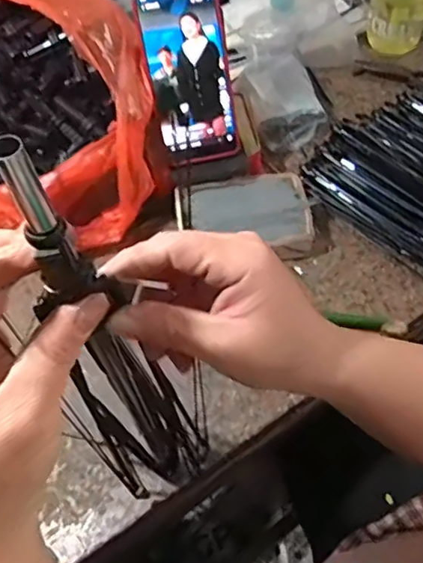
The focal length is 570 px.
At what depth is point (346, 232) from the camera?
0.586 metres

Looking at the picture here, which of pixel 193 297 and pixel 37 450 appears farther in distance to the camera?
pixel 193 297

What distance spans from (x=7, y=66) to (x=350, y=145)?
0.353 metres

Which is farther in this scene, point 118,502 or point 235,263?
point 118,502

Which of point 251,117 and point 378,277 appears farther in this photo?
point 251,117

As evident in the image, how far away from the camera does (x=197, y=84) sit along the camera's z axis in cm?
53.2

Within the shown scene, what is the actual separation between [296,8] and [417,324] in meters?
0.442

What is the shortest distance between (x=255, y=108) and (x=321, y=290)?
0.232 m

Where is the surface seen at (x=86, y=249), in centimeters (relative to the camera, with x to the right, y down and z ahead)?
(-12.4, -3.3, 57.6)

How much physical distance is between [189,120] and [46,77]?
0.137 m

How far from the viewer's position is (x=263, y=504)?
114.5 centimetres

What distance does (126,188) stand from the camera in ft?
1.791

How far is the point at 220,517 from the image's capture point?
3.789 feet

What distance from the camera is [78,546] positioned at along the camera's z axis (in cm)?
45.2

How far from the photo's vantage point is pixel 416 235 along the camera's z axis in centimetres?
55.6

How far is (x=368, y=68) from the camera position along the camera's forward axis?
72.0cm

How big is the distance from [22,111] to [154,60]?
0.135m

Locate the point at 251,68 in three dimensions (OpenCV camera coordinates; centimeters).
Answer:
(4.8, -26.0, 66.5)

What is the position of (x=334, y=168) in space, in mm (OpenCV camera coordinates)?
(133, -122, 596)

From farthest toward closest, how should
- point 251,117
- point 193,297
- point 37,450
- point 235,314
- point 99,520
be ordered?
point 251,117
point 99,520
point 193,297
point 235,314
point 37,450

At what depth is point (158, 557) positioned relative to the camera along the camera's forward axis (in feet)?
3.766

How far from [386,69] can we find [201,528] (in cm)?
90.7

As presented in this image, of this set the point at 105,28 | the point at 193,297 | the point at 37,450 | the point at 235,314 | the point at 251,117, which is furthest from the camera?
the point at 251,117
